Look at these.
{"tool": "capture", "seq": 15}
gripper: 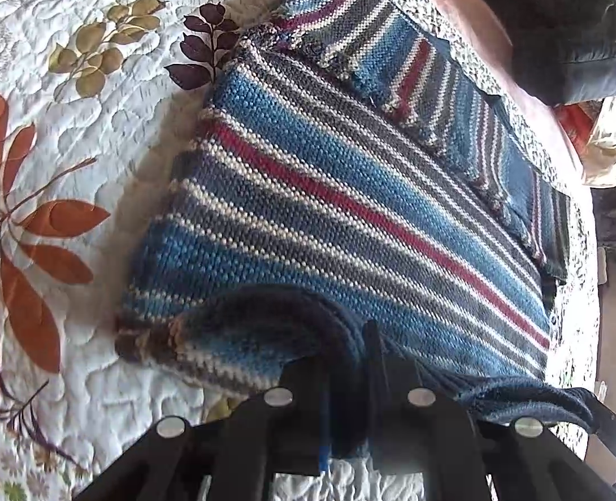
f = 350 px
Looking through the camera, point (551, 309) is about 42 cm away.
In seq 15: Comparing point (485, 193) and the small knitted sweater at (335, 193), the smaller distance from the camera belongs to the small knitted sweater at (335, 193).
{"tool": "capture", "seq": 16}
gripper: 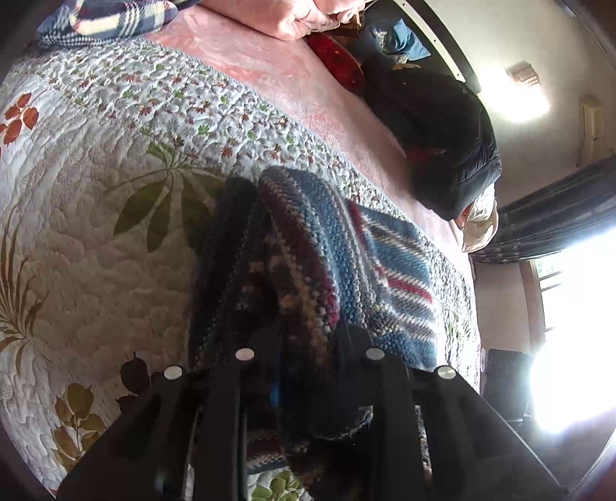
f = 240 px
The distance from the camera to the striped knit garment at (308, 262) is 11 cm.
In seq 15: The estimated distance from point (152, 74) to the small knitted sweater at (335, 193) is 15 cm.
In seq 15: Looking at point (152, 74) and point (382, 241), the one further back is point (382, 241).
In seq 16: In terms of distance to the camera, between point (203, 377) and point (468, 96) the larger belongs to point (468, 96).
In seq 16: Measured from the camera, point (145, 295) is 14 cm away.
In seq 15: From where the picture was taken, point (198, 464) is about 6 cm away.
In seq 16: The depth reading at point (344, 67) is 52 cm.
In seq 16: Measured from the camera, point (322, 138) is 36 cm away.
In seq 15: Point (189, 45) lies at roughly 20 cm from the camera.
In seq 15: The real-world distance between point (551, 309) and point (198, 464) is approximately 53 cm.
